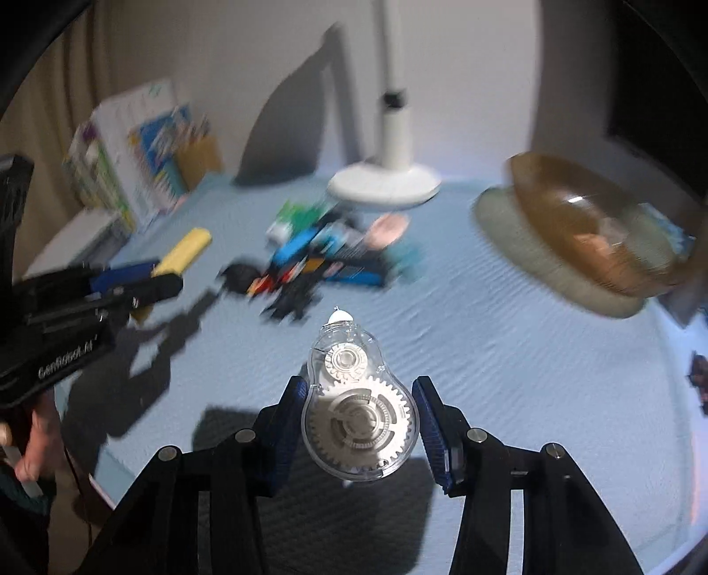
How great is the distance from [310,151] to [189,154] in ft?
0.811

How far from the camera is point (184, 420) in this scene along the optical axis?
15.7cm

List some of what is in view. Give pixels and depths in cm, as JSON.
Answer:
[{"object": "yellow box", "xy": [184, 254], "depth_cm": 15.4}]

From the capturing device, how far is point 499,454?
6.3cm

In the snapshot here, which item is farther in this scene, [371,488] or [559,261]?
[559,261]

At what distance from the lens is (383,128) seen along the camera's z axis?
32.7 cm

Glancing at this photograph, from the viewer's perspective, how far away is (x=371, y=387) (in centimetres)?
10.6

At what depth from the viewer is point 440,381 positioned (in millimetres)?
168

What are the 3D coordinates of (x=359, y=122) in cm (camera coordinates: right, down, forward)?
(0.5, -32.6, 39.0)

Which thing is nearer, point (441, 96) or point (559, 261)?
point (559, 261)

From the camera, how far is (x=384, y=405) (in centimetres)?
10.2

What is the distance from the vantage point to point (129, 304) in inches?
4.57

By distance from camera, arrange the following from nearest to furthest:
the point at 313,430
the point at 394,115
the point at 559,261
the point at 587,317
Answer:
the point at 313,430 → the point at 587,317 → the point at 559,261 → the point at 394,115

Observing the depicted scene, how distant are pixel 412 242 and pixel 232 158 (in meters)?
0.470

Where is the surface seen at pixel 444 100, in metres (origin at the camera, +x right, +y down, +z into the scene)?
(0.141, -0.336, 0.323)

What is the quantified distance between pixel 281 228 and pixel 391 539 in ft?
0.897

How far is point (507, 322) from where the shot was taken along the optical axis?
0.634ft

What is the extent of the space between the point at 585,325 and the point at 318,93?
0.507 m
